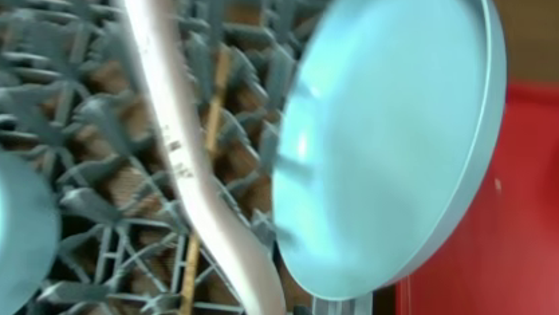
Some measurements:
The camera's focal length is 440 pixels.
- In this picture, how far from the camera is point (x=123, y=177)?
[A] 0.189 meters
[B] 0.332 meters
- [B]
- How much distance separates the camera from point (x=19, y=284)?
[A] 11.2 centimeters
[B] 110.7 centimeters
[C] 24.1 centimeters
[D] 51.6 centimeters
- [C]
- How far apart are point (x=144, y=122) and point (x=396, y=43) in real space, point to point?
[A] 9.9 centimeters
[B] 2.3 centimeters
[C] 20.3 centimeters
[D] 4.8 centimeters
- [C]
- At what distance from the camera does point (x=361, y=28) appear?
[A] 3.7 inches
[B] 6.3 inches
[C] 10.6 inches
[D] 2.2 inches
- [C]
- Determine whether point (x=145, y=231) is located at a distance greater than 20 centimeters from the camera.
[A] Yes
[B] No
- [A]
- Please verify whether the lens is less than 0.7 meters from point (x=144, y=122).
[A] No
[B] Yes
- [B]
